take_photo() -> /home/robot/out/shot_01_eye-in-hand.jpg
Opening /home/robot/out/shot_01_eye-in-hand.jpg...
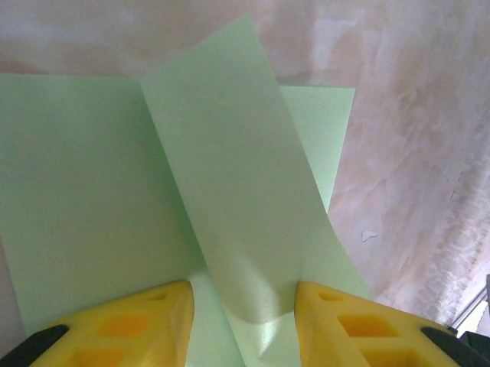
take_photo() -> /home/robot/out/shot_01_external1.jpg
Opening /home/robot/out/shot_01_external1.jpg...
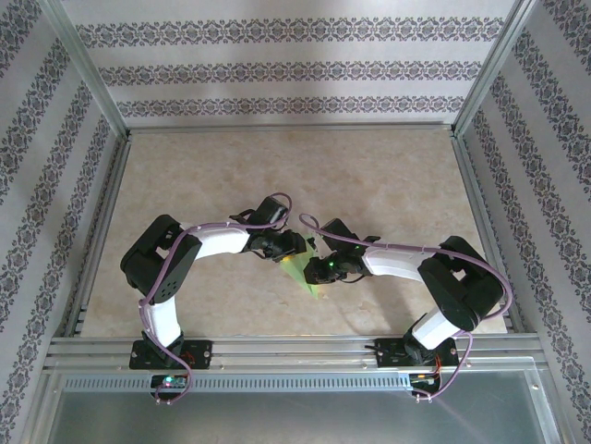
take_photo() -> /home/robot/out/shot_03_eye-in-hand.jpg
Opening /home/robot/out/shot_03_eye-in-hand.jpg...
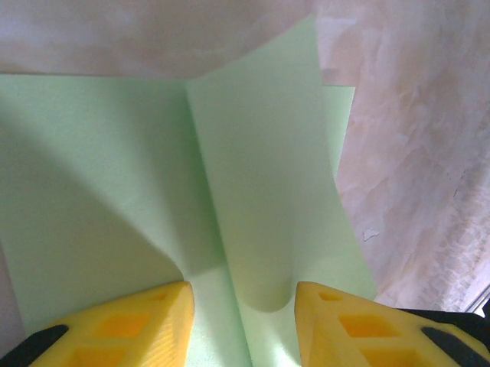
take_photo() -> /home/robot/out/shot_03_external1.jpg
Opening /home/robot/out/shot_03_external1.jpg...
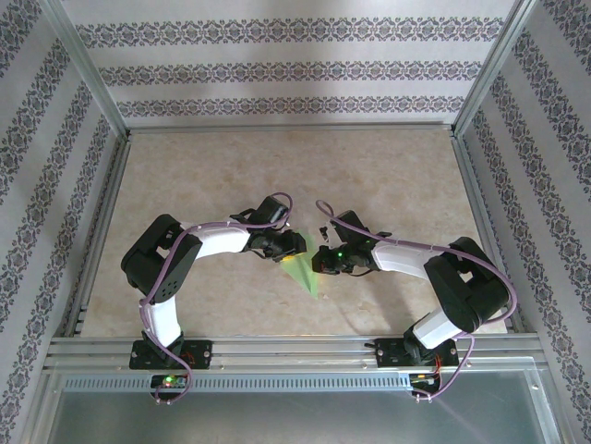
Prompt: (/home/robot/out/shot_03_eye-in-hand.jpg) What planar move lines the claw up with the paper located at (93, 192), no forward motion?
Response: left: 3.3 centimetres, up: 4.2 centimetres

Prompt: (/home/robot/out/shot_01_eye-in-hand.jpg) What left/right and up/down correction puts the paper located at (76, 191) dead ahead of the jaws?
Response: left: 3.6 centimetres, up: 4.3 centimetres

